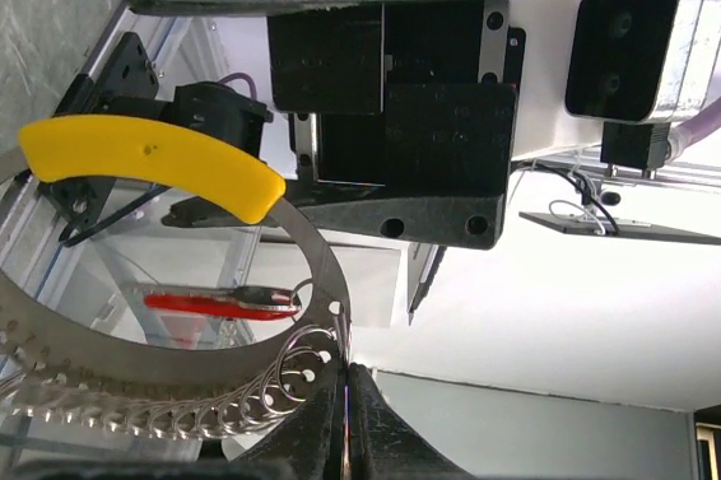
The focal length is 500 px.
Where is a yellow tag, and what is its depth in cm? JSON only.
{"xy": [148, 155], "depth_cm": 12.7}
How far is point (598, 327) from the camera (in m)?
1.70
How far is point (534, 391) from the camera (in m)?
2.50
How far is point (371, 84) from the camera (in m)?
0.19
